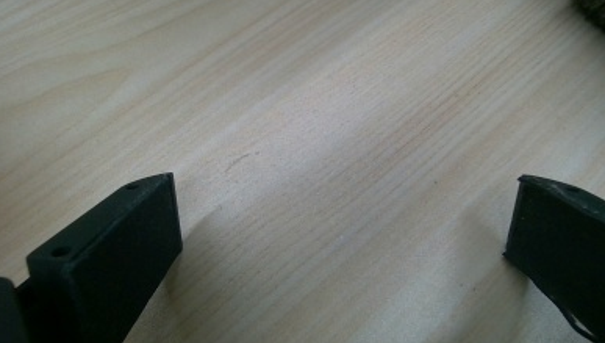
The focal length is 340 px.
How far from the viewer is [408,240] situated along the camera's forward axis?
3.91 inches

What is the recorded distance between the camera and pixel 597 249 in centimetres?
6.3

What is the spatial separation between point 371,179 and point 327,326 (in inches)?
1.78

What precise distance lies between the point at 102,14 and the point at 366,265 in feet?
0.480

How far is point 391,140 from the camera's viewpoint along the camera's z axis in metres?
0.113

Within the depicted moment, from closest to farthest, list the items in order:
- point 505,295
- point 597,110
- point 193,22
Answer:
point 505,295
point 597,110
point 193,22

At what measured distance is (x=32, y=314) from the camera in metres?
0.053

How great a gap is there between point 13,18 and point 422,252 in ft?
0.608

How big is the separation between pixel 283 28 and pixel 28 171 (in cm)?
10.3

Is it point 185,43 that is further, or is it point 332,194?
point 185,43

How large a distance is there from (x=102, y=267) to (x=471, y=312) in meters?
0.090

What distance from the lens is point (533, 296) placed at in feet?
0.303

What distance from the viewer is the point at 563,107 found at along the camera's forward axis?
0.117 metres

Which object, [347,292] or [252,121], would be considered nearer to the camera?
[347,292]

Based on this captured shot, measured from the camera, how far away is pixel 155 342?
9.0 cm

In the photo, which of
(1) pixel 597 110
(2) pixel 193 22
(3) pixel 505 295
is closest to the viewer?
(3) pixel 505 295

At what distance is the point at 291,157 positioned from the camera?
112mm

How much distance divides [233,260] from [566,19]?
0.526 ft

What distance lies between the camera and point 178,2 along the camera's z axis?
145 millimetres

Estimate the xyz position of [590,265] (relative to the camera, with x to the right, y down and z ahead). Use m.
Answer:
(0.057, 0.018, 0.065)

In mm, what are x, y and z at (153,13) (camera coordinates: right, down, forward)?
(-63, -67, 143)

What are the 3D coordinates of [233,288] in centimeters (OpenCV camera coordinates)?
(-1.9, 3.3, 9.5)

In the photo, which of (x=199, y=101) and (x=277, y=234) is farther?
(x=199, y=101)
